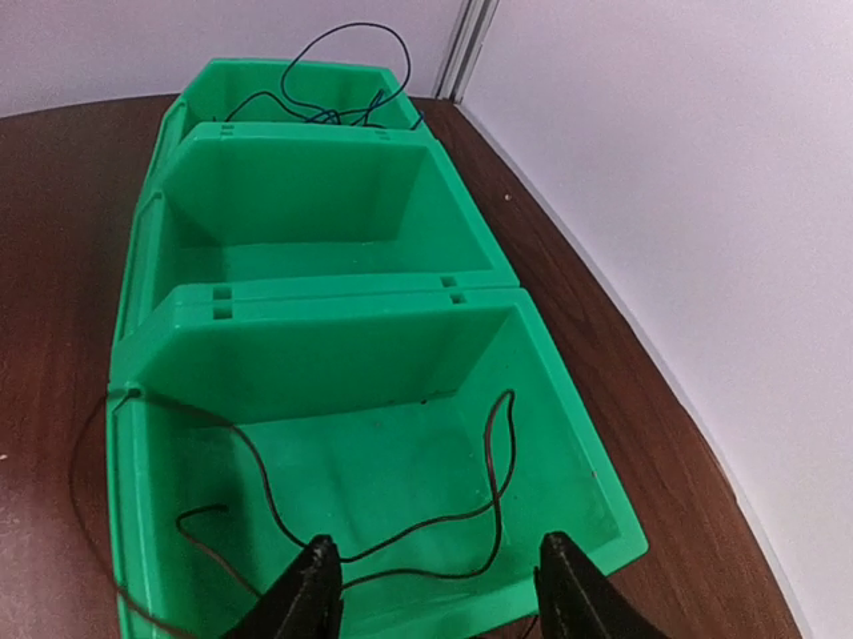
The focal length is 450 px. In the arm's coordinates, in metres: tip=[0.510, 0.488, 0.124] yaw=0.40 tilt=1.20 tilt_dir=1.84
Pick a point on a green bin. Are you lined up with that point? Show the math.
Green bin: pixel (363, 398)
Going straight down, the gripper lands at: (365, 607)
Gap right in the image ≈ -0.011 m
Gap up in the image ≈ 0.095 m
Image right, in the arm's axes = (cos(yaw), sin(yaw)) = (cos(0.40), sin(0.40)) = (0.921, 0.389)
Image up, in the arm's axes = (-sin(yaw), cos(yaw)) = (-0.389, 0.921)
Move = gap right × image right + gap up × image up = -0.011 × (0.921, 0.389) + 0.095 × (-0.389, 0.921) = (-0.047, 0.083) m
Target = tip + move = (0.510, 0.488) + (-0.047, 0.083) = (0.463, 0.571) m
Distance to move = √((-0.047)² + 0.083²) = 0.095 m
Lined up (within 0.02 m)? 0.095 ≥ 0.02, so no
